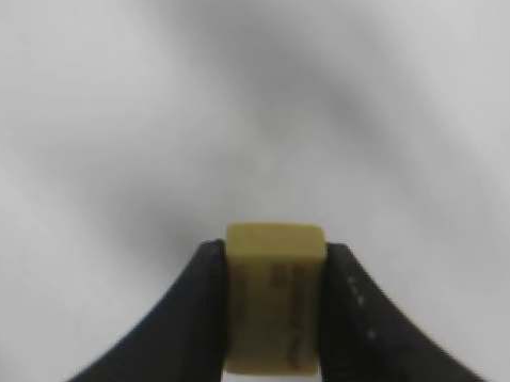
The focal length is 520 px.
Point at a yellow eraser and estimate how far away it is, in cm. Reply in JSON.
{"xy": [276, 259], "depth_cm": 10.6}
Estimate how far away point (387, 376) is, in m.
0.069
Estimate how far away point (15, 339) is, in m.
0.187
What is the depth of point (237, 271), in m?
0.107
